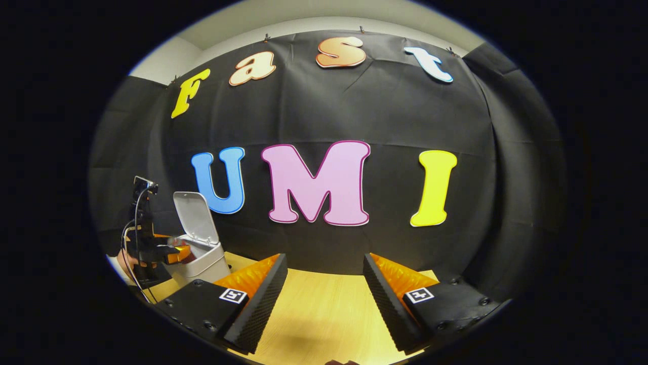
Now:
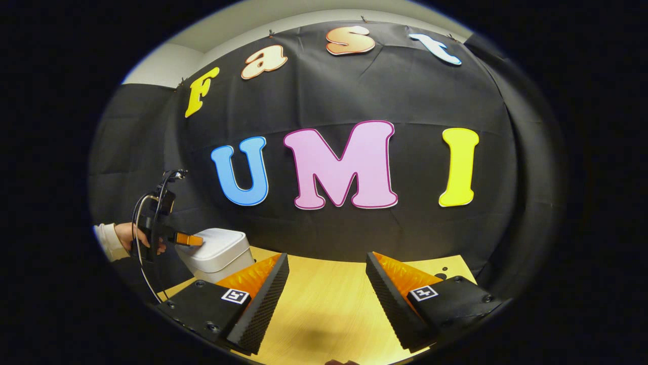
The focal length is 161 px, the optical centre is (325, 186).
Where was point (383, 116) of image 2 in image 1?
[361, 136]
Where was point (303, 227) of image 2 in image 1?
[277, 238]
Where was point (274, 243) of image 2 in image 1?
[250, 251]
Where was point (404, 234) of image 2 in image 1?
[374, 250]
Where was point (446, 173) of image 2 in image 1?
[419, 194]
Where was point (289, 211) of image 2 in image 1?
[263, 222]
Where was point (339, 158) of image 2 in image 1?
[313, 176]
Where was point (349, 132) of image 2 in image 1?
[325, 150]
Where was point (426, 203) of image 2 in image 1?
[397, 223]
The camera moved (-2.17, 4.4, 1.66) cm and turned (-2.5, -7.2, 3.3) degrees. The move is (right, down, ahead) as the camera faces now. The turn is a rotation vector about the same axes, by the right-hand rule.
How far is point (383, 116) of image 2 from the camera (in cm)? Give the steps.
In image 1: (361, 136)
Lens distortion: too large to triangulate
Depth by eye ≈ 48.7 cm
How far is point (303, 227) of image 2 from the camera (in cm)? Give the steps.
In image 1: (277, 238)
Lens distortion: too large to triangulate
Depth by eye ≈ 70.3 cm
